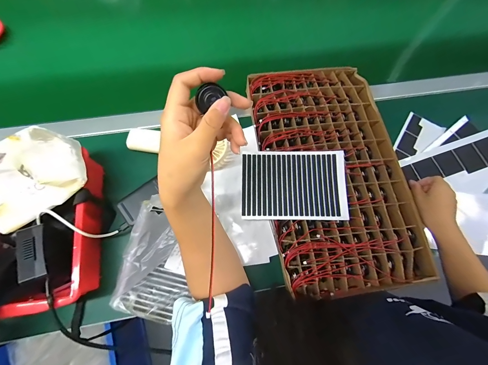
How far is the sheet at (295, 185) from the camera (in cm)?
40.2
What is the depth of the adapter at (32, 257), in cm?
30.6
